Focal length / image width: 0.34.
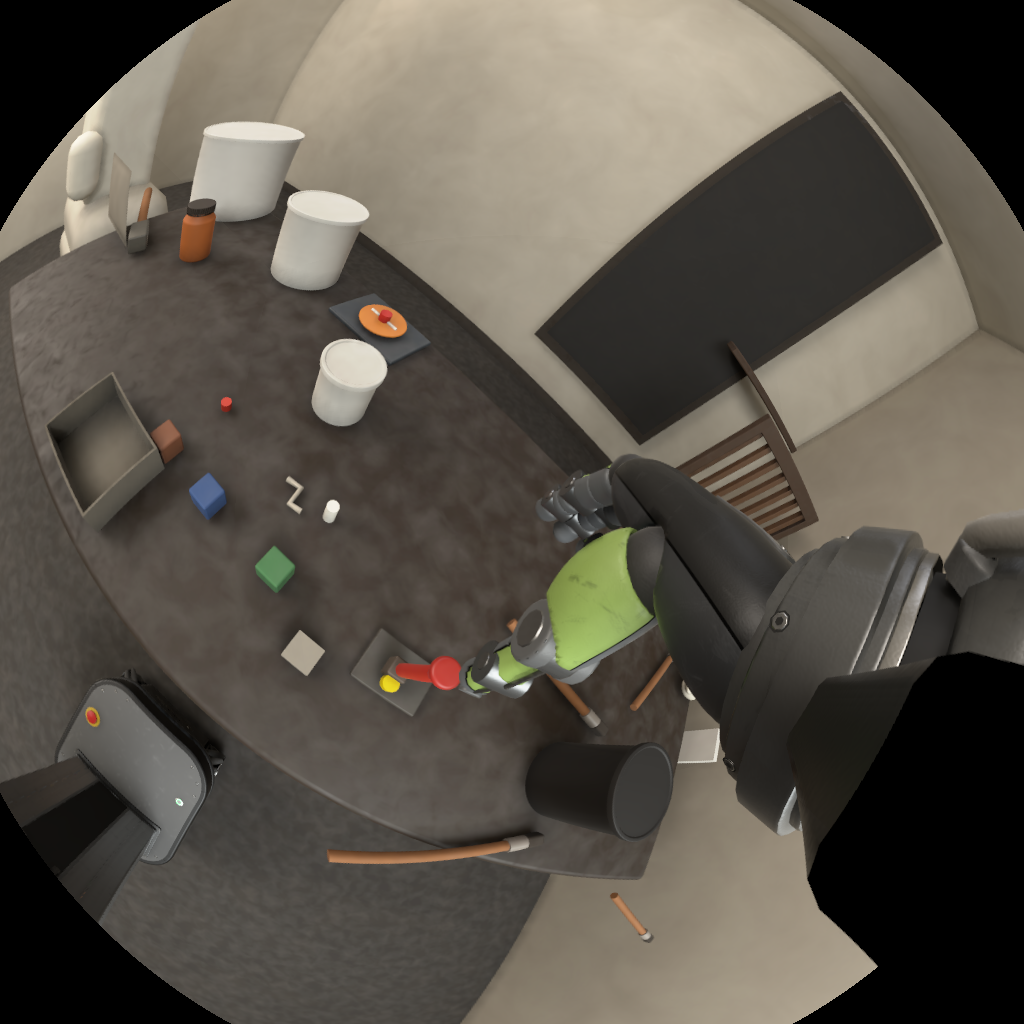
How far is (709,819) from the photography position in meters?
0.76

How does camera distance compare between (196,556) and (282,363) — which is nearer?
(196,556)

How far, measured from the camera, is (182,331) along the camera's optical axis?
32.2 cm

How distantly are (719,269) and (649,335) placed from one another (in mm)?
556

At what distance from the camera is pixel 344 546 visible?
39.6 centimetres

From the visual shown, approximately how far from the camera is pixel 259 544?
0.33 m

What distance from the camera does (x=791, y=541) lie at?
135.8 cm

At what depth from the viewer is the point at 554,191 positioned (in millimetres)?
1347

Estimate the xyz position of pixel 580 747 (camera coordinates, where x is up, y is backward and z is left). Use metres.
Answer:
(-0.319, -0.398, -0.093)

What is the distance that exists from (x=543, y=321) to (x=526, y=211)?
2.312 feet

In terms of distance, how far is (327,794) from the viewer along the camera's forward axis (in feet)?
0.83

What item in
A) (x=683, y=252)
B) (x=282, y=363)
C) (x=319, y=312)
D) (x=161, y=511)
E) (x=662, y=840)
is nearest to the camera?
(x=161, y=511)

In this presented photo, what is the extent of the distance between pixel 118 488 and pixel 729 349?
87.28 inches

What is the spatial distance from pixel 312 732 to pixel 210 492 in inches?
11.03

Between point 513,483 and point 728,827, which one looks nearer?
point 513,483

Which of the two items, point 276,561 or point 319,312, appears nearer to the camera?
point 276,561

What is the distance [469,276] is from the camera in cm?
187.0

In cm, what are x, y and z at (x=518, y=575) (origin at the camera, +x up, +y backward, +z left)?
(-9.9, -54.3, -1.0)

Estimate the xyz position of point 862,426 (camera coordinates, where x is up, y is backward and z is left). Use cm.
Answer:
(49.1, -125.9, -201.3)

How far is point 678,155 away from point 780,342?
1.13 metres

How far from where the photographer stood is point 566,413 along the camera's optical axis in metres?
2.27

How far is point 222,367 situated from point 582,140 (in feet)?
6.71

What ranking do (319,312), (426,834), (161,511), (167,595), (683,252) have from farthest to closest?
(683,252) > (319,312) > (426,834) > (161,511) > (167,595)
